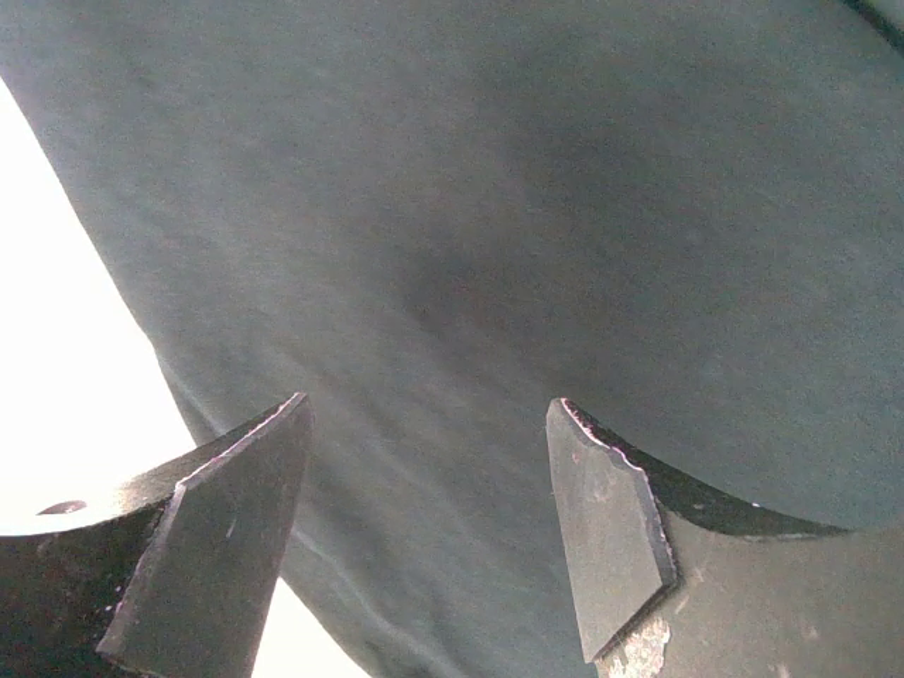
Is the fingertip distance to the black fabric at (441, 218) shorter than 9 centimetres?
Yes
